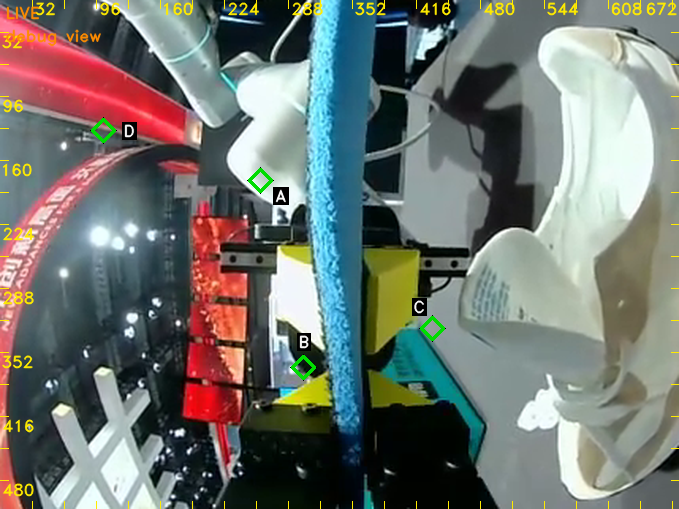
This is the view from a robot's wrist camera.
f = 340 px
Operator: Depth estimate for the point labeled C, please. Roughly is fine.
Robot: 25 inches.
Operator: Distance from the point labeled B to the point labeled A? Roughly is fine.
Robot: 8 inches.
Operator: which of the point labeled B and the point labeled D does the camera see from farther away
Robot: The point labeled D.
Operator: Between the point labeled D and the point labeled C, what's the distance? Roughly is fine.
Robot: 230 inches.
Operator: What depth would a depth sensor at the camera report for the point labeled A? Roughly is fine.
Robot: 13 inches.
